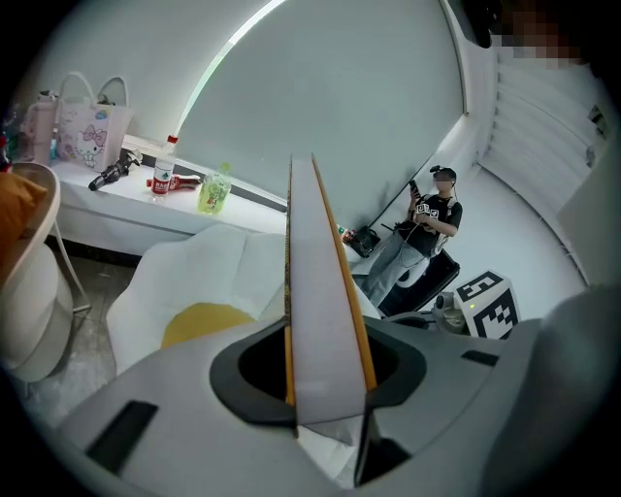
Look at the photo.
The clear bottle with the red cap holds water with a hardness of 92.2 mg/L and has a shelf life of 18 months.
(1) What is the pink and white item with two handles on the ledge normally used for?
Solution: Carrying belongings
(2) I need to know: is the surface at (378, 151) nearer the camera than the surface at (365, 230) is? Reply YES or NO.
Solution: YES
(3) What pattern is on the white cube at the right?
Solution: Black square marker patterns
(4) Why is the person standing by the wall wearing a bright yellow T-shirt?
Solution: The T-shirt that person is wearing is black, not bright yellow.
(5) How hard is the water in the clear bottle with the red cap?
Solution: The water in that bottle has a hardness of 92.2 mg/L.
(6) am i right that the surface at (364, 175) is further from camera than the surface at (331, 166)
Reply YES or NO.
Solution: YES
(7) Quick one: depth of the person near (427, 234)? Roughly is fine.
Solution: In camera coordinates, the person near (427, 234) has a depth of 96 cm.
